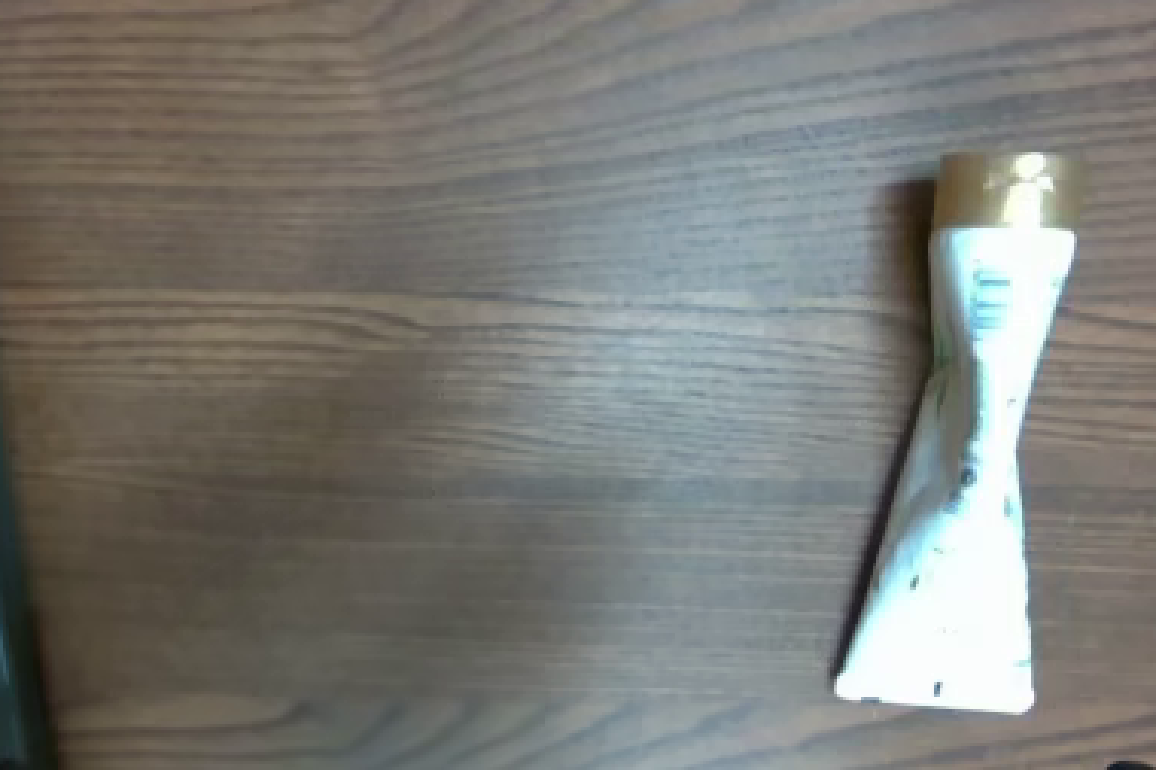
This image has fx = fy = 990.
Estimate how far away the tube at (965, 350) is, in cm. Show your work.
Physical size ≈ 20.4 cm
Endpoints: (932, 704), (985, 152)
Size in pixels = √((985 - 932)² + (704 - 152)²) = 555 px
Distance = focal length × physical size / size in pixels = 990 × 20.4 / 555 = 36.4 cm
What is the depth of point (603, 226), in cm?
38.6
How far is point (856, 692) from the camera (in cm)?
39.0
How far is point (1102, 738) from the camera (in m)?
0.403
